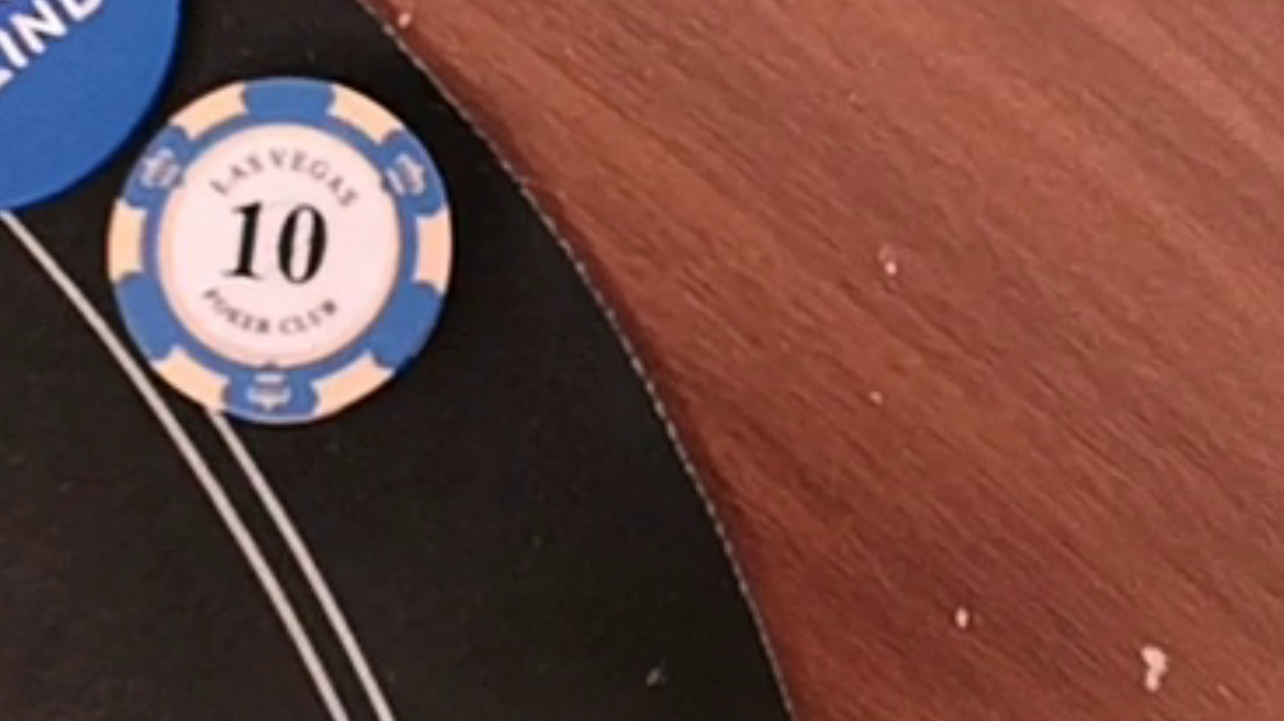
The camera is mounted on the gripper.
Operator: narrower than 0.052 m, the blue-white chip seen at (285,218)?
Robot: Yes
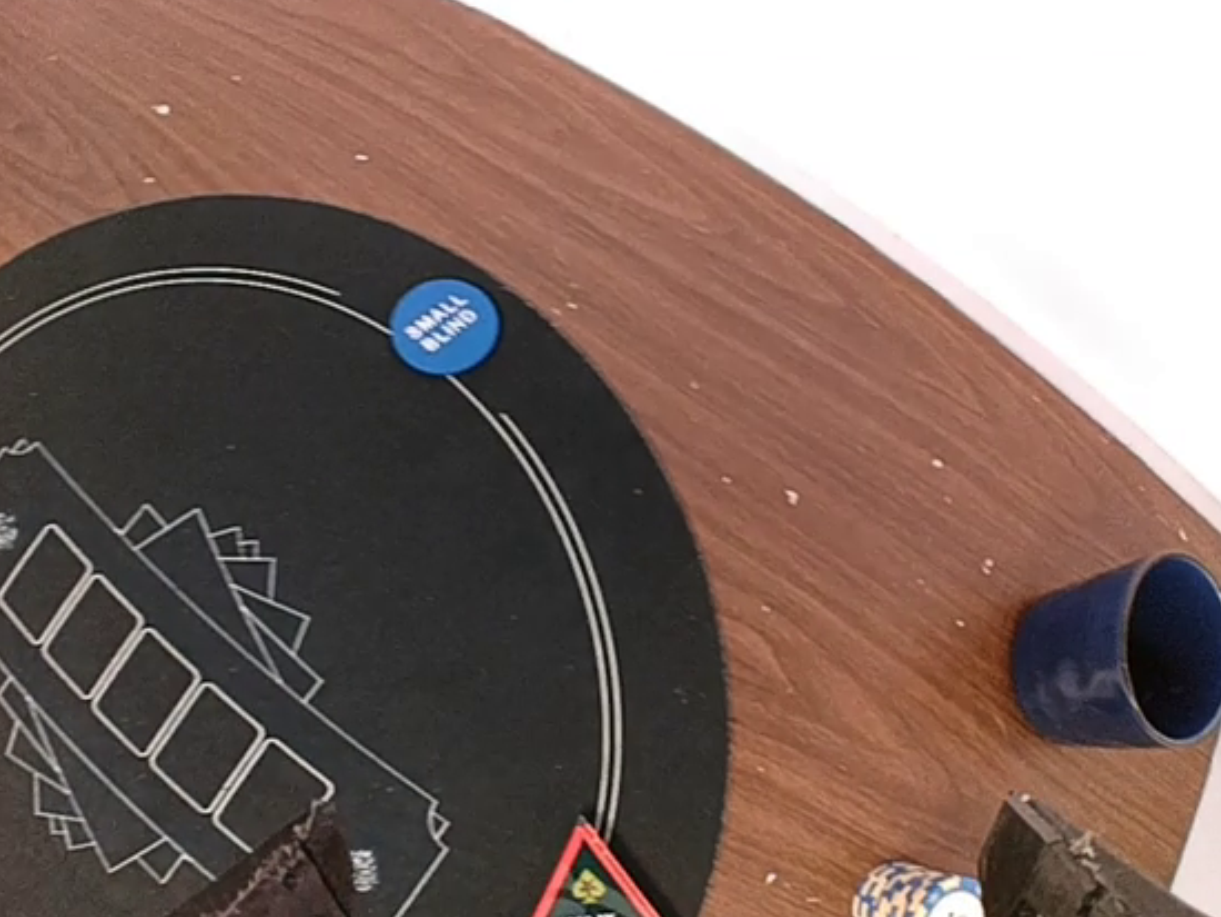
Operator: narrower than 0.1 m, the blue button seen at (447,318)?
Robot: Yes
